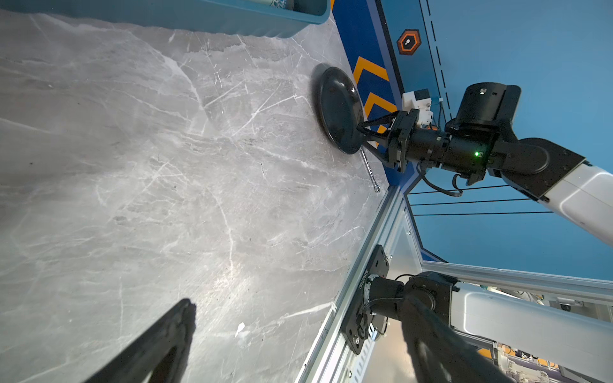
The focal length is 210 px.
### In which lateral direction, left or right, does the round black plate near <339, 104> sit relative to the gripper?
right

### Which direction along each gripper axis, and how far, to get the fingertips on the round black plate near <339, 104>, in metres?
right 0.083m, then up 0.038m, then forward 0.371m

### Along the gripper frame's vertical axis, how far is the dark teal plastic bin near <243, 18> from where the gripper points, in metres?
up 0.133m

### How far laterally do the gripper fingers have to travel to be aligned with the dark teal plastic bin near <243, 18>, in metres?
left 0.051m

